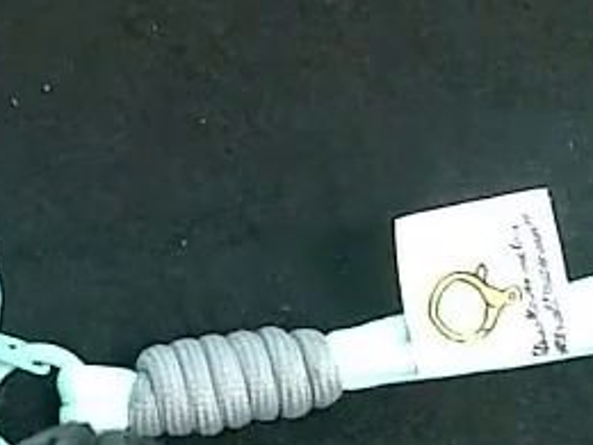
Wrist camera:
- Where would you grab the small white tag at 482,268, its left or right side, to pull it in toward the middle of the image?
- Left.
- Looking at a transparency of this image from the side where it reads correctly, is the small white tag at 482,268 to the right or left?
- Right.
